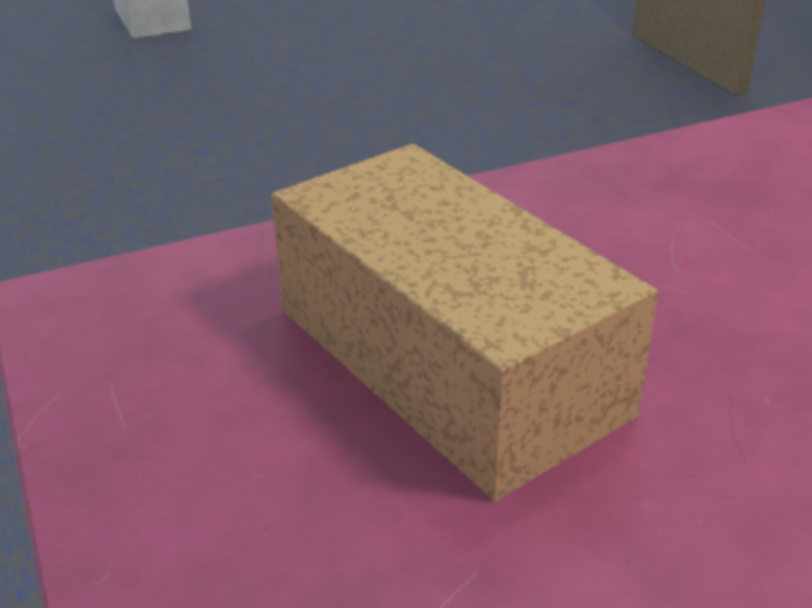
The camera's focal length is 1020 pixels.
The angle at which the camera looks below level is 36°.
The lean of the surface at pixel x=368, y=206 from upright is 90°.
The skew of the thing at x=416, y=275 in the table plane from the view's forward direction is 36°.
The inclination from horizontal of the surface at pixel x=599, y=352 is 90°.
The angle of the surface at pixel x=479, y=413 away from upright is 0°.
